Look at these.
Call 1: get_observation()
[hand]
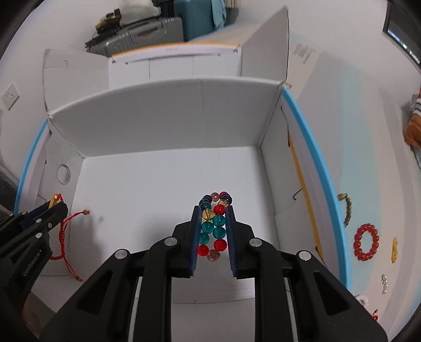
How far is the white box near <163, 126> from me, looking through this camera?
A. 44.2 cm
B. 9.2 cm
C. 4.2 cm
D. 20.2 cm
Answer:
D
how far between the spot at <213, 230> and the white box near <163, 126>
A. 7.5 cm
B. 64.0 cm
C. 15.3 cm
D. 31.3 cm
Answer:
C
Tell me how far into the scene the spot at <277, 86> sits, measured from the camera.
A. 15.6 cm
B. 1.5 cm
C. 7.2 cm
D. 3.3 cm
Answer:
A
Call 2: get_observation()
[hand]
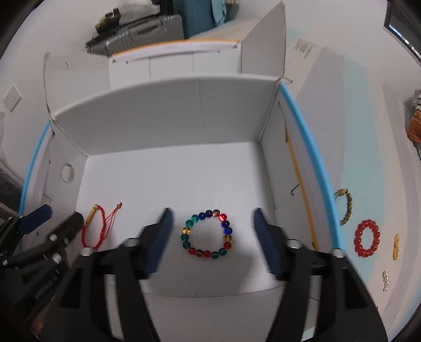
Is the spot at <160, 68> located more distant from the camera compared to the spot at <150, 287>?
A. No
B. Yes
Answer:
B
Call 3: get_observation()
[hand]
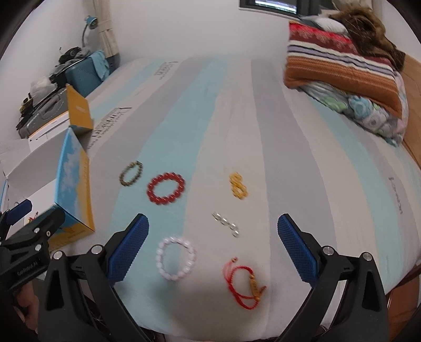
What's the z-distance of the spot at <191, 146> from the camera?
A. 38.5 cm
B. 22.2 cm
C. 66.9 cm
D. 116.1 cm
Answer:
A
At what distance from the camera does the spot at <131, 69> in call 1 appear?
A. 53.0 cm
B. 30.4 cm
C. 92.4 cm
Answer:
B
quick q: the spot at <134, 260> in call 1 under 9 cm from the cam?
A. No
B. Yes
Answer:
B
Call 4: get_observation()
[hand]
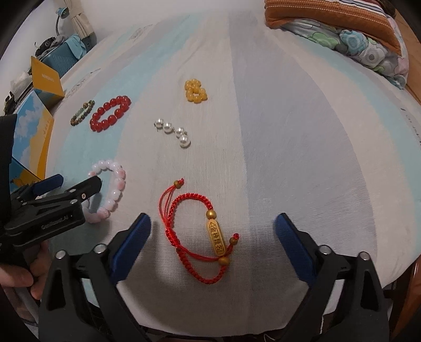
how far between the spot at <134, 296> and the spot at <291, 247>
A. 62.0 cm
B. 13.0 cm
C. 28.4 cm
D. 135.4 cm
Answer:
B
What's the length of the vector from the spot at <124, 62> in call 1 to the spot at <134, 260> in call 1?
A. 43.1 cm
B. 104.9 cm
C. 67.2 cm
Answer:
A
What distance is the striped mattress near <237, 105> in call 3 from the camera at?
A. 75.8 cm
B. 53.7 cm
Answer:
B
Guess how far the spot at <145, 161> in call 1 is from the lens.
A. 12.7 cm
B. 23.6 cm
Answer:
B
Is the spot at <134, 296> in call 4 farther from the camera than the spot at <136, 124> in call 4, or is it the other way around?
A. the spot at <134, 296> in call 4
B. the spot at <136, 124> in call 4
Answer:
B
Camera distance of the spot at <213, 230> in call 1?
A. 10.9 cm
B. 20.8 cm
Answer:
A
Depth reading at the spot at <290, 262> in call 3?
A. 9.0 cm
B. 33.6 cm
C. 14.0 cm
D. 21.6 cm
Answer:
D
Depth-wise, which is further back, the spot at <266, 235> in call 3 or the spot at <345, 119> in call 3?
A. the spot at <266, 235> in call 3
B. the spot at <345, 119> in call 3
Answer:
B
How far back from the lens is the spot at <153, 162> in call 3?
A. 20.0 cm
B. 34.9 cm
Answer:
B
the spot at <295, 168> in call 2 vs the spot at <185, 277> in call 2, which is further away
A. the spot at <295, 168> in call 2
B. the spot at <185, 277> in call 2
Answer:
B
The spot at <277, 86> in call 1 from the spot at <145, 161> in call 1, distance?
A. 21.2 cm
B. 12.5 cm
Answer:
A
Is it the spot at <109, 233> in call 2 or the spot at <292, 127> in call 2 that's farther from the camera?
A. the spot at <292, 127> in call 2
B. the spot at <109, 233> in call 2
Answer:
B
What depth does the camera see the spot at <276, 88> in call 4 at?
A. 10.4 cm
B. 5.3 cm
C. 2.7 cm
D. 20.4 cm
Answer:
D
